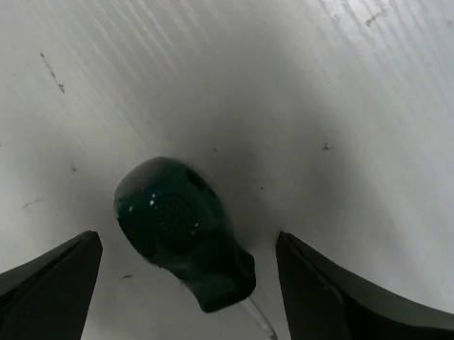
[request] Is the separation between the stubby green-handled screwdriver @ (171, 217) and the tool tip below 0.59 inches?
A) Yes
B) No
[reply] B
